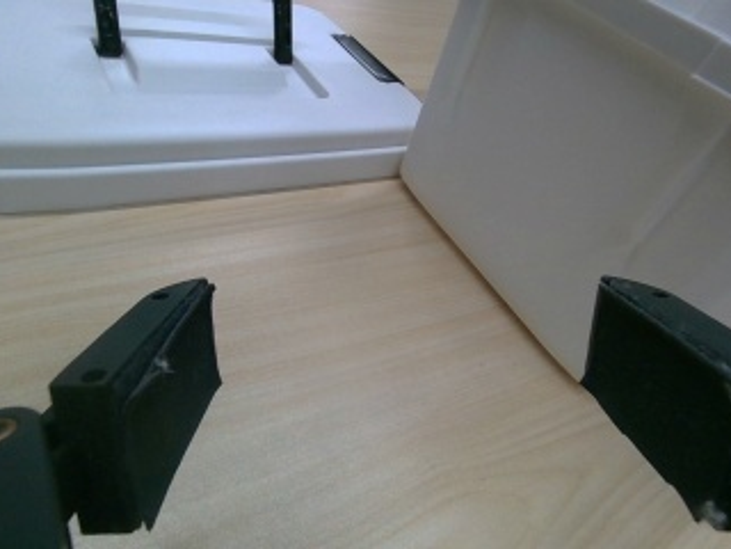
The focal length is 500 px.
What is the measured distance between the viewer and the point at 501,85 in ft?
0.735

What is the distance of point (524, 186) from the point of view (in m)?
0.227

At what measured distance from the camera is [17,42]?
0.764 feet

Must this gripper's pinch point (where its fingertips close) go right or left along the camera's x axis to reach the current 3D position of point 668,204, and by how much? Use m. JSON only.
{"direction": "right", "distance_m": 0.103}

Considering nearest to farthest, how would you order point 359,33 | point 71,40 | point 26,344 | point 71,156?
point 26,344 < point 71,156 < point 71,40 < point 359,33

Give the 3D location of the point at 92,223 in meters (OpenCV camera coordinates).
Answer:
(-0.119, -0.022, 0.213)

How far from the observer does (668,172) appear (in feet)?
0.586

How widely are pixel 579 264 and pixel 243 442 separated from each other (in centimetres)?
15.3

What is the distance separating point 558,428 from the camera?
20.9 cm

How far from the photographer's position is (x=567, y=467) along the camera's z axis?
19.7 centimetres

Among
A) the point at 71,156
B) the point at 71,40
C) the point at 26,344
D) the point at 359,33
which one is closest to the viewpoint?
the point at 26,344

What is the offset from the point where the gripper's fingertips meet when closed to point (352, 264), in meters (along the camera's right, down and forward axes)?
(-0.013, -0.013, 0.129)

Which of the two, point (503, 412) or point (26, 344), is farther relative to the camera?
point (503, 412)

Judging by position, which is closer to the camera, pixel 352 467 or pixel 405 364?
pixel 352 467

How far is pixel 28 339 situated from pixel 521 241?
204mm

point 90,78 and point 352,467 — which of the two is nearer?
point 352,467

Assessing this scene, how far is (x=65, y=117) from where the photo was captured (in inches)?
8.14

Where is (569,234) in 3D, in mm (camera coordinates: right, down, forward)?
(87, -17, 214)

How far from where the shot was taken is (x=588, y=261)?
0.210 metres

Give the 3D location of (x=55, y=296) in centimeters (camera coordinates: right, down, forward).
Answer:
(-11.6, 0.8, 18.3)

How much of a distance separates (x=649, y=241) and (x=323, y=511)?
0.502ft

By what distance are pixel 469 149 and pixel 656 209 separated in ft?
0.301

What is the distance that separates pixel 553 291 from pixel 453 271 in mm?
53

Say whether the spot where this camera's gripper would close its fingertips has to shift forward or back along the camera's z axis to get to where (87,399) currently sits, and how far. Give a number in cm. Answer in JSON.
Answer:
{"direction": "back", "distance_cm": 5.2}

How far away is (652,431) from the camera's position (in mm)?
82

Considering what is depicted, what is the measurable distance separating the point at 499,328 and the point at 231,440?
0.137m

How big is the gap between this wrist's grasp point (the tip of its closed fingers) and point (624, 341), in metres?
0.047
